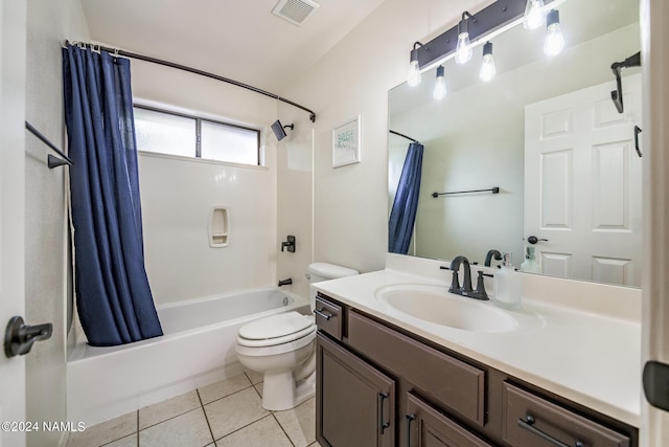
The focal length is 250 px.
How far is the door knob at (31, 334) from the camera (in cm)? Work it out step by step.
Endpoints: (4, 336), (51, 336)
Actual size ≈ 9.2 cm
Size in the image = 51 - 4 = 47 px
Depth = focal length * actual size / size in the image = 250 * 9.2 / 47 = 48.9 cm
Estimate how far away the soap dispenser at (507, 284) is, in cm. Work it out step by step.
Endpoints: (507, 252), (507, 308)
Actual size ≈ 20.3 cm
Size in the image = 308 - 252 = 56 px
Depth = focal length * actual size / size in the image = 250 * 20.3 / 56 = 90.6 cm
